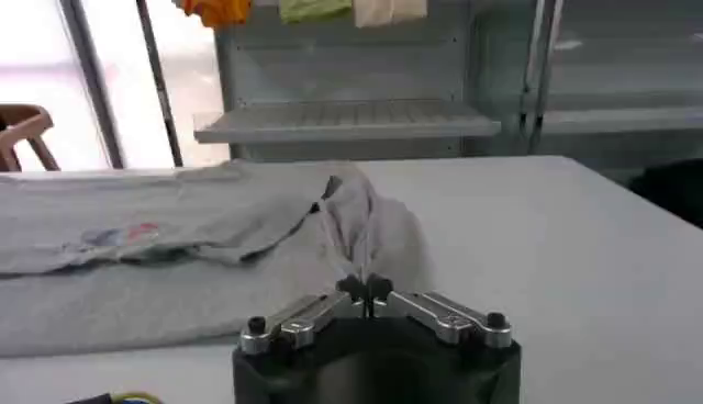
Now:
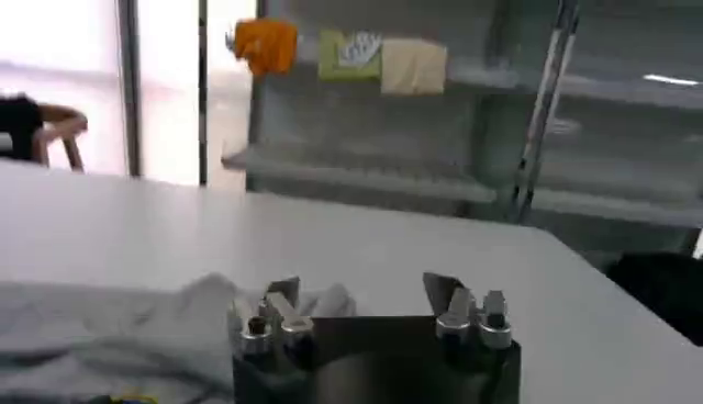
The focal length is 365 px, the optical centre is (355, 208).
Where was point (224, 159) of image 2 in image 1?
[197, 133]
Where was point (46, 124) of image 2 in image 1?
[9, 127]
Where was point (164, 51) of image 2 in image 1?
[115, 23]
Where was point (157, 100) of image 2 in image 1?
[121, 81]
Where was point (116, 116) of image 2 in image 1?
[84, 106]
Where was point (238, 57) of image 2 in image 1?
[189, 14]
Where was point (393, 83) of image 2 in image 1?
[369, 13]
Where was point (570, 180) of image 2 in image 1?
[581, 96]
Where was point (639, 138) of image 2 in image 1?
[657, 35]
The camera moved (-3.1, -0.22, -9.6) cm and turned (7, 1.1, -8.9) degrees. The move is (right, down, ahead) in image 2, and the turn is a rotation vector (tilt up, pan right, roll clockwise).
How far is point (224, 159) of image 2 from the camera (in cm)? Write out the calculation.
Match in image 1: (197, 133)
Lens distortion: small
Without the rotation = (197, 133) rotated by (-7, -1.1, 8.9) degrees = (202, 154)
Disparity in x = 202 - 224 = -22 px
Pixels from centre = 202 - 355 = -153 px
Depth = (focal length · move right - pixels from centre · move ahead) / disparity = (365 · (-3.1) - (-153) · (-9.6)) / (-22) = (-1131.5 - 1468.8) / (-22) = -2600.3 / (-22) = 118.2 cm
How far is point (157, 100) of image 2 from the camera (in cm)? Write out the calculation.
Match in image 1: (121, 81)
Lens distortion: small
Without the rotation = (121, 81) rotated by (-7, -1.1, 8.9) degrees = (139, 94)
Disparity in x = 139 - 157 = -18 px
Pixels from centre = 139 - 355 = -216 px
Depth = (focal length · move right - pixels from centre · move ahead) / disparity = (365 · (-3.1) - (-216) · (-9.6)) / (-18) = (-1131.5 - 2073.6) / (-18) = -3205.1 / (-18) = 178.1 cm
